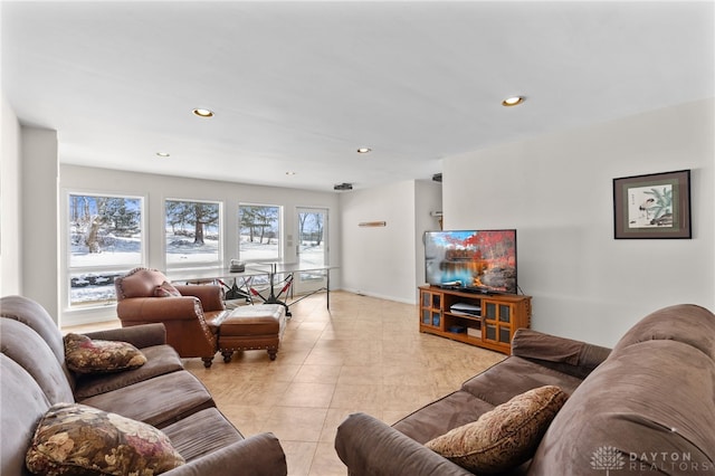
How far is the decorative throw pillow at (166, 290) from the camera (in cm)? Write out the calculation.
Endpoints: (154, 292), (180, 292)
Physical size ≈ 26.5 cm
Size in the image = 180 - 154 = 26 px
Focal length ≈ 320 px
Depth = focal length * physical size / size in the image = 320 * 26.5 / 26 = 326.2 cm
